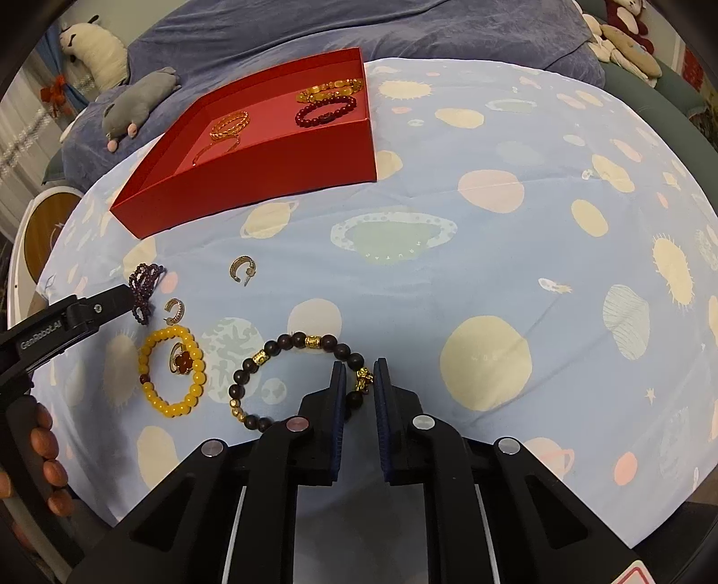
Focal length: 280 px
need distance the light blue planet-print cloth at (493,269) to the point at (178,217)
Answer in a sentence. The light blue planet-print cloth at (493,269) and the point at (178,217) are 24.1 centimeters apart.
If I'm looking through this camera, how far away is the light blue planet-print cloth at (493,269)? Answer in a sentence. Seen from the camera, the light blue planet-print cloth at (493,269) lies at a depth of 13.8 centimeters.
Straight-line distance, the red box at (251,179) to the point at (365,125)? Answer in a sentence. The distance separating the red box at (251,179) and the point at (365,125) is roughly 8.6 centimeters.
